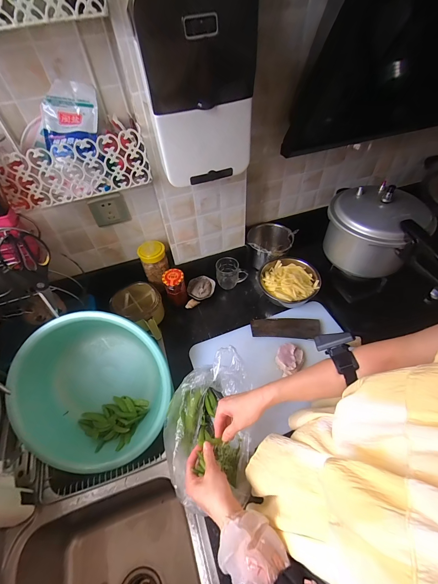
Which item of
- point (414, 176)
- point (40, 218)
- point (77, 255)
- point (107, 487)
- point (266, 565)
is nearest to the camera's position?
point (266, 565)

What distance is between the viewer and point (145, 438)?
0.66 m

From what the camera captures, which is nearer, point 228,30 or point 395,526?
point 395,526

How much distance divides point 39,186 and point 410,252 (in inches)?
34.04

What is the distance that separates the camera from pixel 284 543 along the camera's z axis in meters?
0.37

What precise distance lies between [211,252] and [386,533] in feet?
2.42

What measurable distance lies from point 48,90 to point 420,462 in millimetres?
794

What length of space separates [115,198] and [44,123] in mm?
207

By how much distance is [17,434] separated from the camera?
615 millimetres

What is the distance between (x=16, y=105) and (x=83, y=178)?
0.17m

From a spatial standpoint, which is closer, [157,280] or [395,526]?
[395,526]

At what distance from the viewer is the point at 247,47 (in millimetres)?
458

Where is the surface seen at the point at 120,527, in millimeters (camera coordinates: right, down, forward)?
(-265, 636, 710)

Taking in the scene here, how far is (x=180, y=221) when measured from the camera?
73.6cm

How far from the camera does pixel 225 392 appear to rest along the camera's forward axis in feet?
2.07

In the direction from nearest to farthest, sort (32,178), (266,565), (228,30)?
(266,565), (228,30), (32,178)

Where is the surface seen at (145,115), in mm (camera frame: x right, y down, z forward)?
(-149, -357, 533)

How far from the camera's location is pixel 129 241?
0.80m

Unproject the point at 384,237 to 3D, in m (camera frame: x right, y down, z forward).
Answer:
(0.419, -0.138, 0.665)

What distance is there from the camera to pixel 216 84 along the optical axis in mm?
576

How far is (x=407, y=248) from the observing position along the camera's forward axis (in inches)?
26.14

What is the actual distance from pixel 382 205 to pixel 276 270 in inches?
13.30

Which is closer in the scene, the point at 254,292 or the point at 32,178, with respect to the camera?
the point at 32,178
